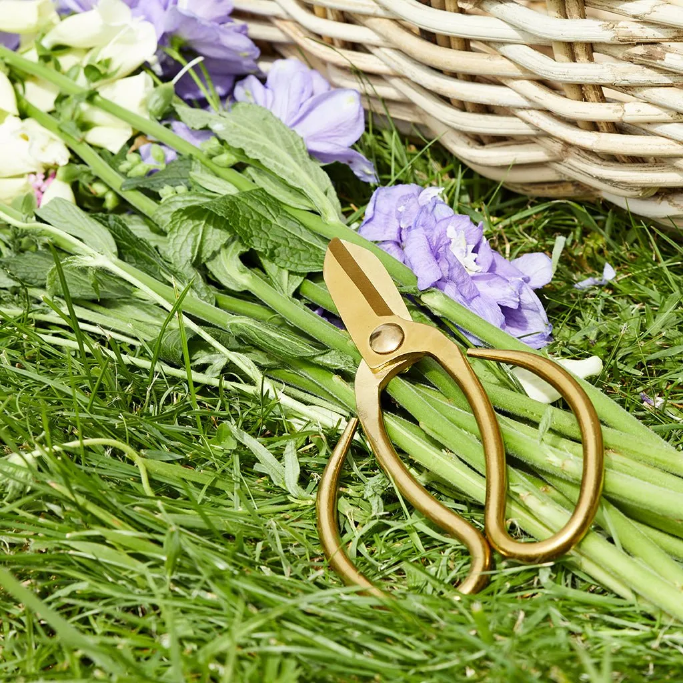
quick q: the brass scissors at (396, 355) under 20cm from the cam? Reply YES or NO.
NO

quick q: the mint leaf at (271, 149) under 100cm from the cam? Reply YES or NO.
YES

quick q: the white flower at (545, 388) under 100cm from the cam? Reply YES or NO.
YES

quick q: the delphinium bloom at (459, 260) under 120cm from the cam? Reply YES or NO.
YES

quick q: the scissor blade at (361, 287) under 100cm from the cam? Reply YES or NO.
YES

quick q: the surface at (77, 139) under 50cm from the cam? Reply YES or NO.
NO

